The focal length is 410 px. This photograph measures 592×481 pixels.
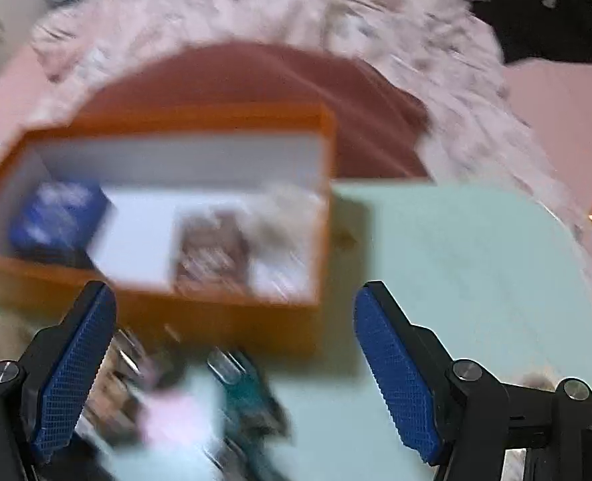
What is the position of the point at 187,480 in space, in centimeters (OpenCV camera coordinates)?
(-4.5, 11.5, 16.5)

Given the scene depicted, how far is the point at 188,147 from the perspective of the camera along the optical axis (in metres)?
0.262

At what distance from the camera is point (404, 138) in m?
0.301

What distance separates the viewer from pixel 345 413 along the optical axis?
184mm

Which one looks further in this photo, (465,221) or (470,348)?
(465,221)

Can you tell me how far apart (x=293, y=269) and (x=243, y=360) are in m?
0.056

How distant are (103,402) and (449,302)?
0.607ft

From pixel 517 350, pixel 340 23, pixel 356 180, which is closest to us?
pixel 517 350

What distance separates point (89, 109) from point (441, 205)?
1.016 ft

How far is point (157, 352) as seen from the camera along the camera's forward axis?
0.196m

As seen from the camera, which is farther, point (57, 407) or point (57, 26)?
point (57, 26)

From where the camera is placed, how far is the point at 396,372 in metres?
0.091

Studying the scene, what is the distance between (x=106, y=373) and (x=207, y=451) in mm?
63

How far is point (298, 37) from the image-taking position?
487 mm

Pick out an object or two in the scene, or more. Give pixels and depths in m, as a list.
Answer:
- box (166, 303): 0.167 m

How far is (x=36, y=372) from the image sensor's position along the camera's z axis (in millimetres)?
69

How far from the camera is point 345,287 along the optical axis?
0.756 feet

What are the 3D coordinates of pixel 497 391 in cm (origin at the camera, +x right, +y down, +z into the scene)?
(4.2, 3.1, 7.3)
